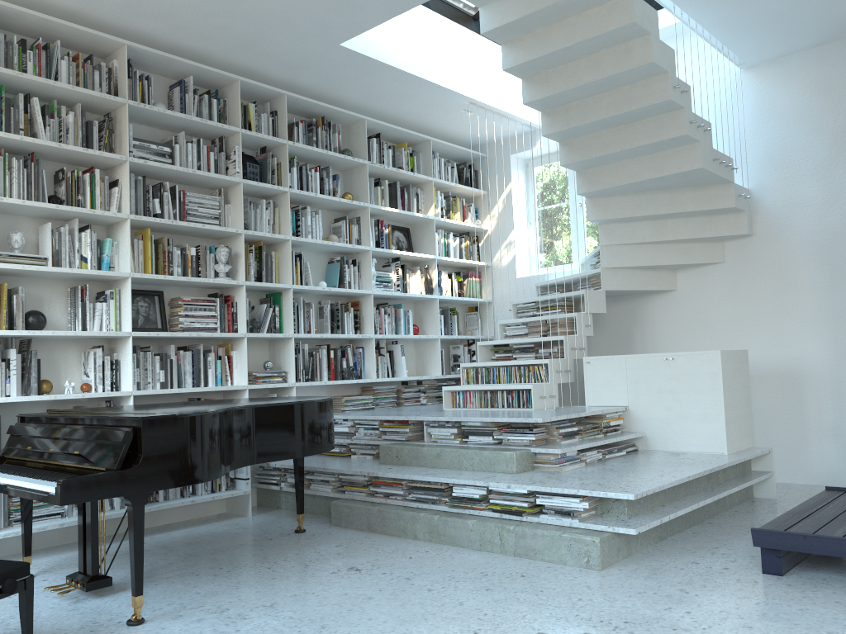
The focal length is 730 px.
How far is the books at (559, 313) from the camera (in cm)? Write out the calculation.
Endpoints: (541, 315), (571, 312)
True span ≈ 25.6 cm
Span in pixels = √((571 - 541)² + (315 - 312)²) = 30 px
Depth = focal length · true span / span in pixels = 730 · 25.6 / 30 = 622.9 cm
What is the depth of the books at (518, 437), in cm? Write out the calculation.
Endpoints: (495, 437), (547, 437)
True span ≈ 31.7 cm
Span in pixels = 547 - 495 = 52 px
Depth = focal length · true span / span in pixels = 730 · 31.7 / 52 = 445.0 cm
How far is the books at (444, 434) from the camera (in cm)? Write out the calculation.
Endpoints: (431, 435), (462, 434)
True span ≈ 21.4 cm
Span in pixels = √((462 - 431)² + (435 - 434)²) = 31 px
Depth = focal length · true span / span in pixels = 730 · 21.4 / 31 = 503.9 cm
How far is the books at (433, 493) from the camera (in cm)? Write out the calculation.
Endpoints: (409, 494), (452, 493)
True span ≈ 25.3 cm
Span in pixels = √((452 - 409)² + (494 - 493)²) = 43 px
Depth = focal length · true span / span in pixels = 730 · 25.3 / 43 = 429.5 cm
